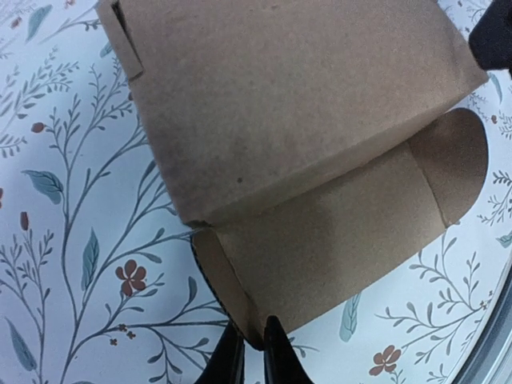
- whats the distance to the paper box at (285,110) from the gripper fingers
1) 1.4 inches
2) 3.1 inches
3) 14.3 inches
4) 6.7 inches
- 2)
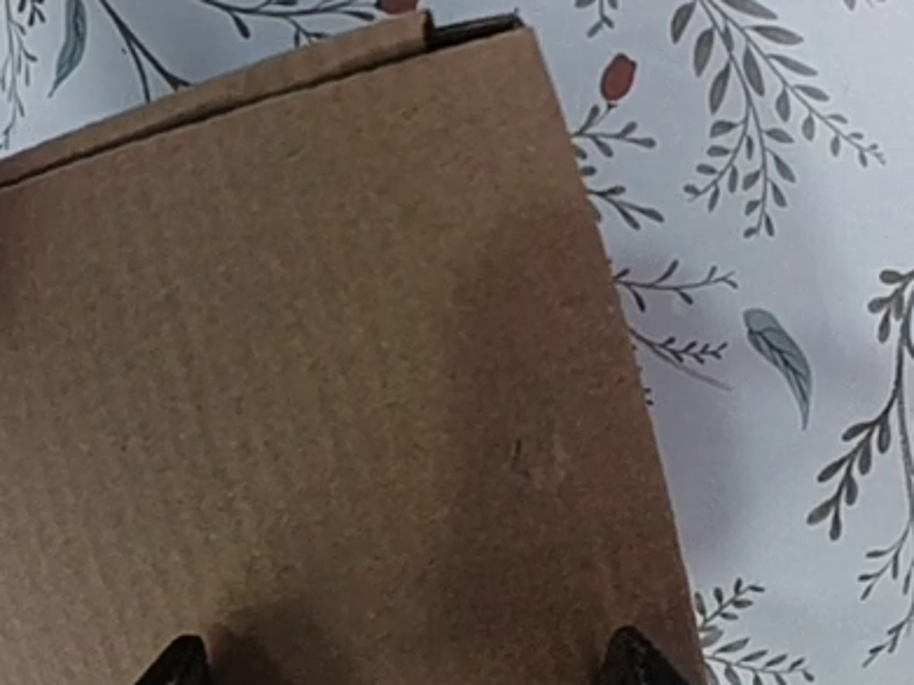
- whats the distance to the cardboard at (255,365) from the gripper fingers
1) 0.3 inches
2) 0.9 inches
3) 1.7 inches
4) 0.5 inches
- 3)
